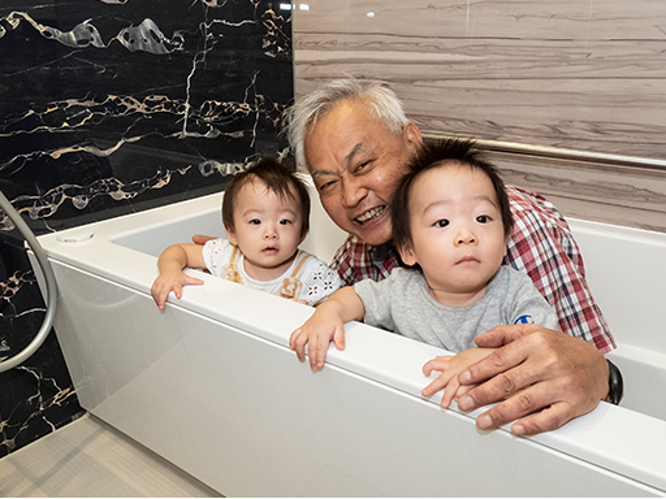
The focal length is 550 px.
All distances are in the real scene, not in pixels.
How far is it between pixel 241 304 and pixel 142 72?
873mm

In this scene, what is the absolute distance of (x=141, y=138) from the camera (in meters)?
1.53

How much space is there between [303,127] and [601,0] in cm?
78

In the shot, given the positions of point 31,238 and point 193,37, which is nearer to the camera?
point 31,238

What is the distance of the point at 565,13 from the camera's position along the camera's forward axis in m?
1.39

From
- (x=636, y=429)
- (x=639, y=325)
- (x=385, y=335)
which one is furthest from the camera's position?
(x=639, y=325)

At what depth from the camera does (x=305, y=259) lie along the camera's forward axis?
51.6 inches

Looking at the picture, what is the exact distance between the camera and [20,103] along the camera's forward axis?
124 centimetres

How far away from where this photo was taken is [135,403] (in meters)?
1.29

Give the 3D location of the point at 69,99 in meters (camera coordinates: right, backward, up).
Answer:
(-0.66, -1.34, 0.37)

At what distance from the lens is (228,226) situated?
1.29 m

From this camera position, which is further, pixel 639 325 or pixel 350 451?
pixel 639 325

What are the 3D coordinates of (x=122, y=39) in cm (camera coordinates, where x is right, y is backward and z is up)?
(-55, -142, 55)

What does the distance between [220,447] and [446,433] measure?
57 centimetres

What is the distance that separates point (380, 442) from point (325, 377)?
123mm

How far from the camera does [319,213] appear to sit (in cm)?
187

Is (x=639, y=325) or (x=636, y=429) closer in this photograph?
(x=636, y=429)

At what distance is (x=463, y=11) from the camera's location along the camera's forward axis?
5.08 feet

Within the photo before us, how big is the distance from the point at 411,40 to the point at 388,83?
0.15 m

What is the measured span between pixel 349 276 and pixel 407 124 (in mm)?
402

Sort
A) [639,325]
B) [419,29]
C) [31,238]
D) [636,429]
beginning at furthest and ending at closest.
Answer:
1. [419,29]
2. [639,325]
3. [31,238]
4. [636,429]

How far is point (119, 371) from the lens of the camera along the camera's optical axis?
128 centimetres

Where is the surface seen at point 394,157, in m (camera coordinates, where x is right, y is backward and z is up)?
(0.13, -1.20, 0.20)
